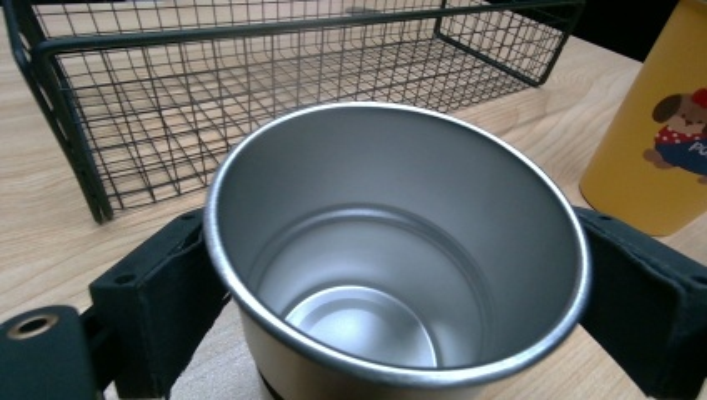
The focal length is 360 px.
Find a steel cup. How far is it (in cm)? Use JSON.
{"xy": [392, 250], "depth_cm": 12.7}
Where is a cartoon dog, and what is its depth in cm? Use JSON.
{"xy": [679, 132], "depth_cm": 16.7}
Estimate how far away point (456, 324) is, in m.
0.115
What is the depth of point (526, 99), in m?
0.325
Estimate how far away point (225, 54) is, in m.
0.312
